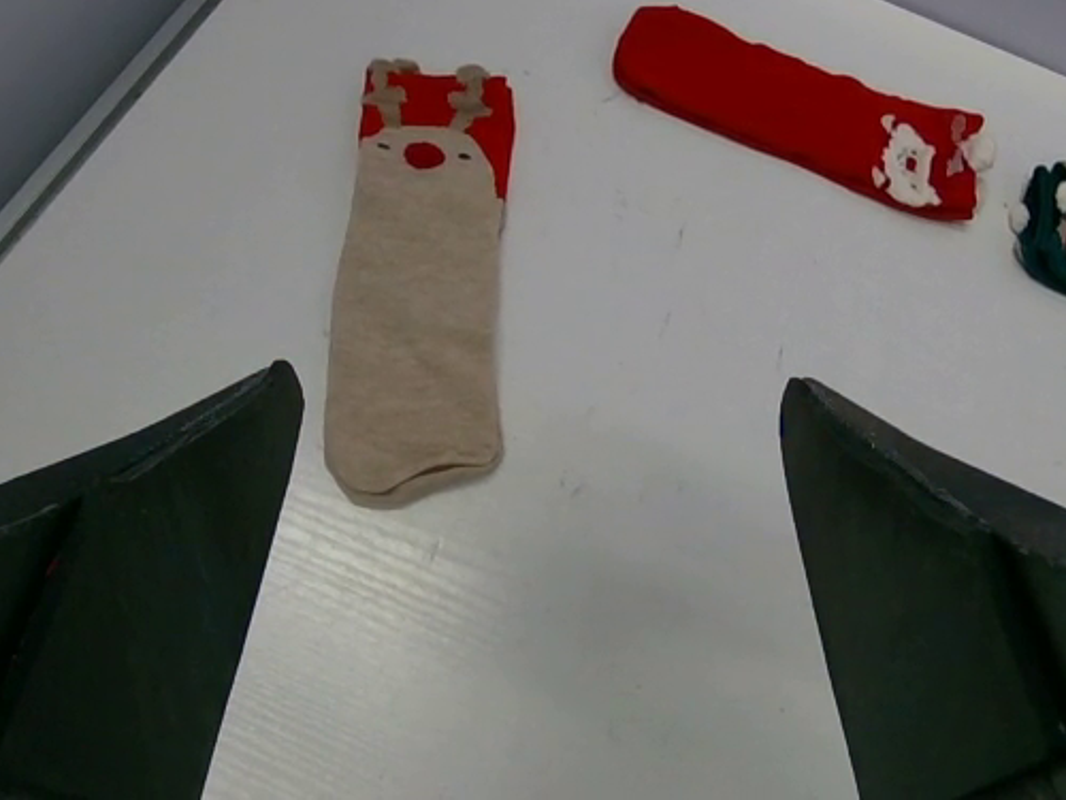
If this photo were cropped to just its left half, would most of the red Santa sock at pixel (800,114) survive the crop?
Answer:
no
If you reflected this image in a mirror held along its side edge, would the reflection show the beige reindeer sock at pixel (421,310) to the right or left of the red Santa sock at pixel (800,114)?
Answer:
right
